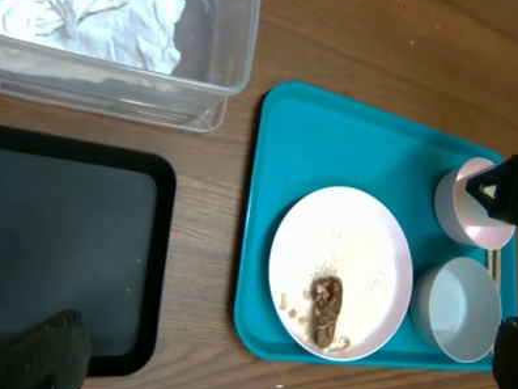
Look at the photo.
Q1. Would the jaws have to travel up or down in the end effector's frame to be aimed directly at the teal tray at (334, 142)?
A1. In gripper coordinates, the vertical direction toward the teal tray at (334, 142) is down.

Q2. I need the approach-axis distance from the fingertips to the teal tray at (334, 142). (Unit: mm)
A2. Along the gripper's pointing direction, the teal tray at (334, 142) lies ahead of the fingertips by 416 millimeters.

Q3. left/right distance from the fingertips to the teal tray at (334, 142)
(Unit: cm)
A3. To be in line with the teal tray at (334, 142), the fingertips should slide 4.9 centimeters right.

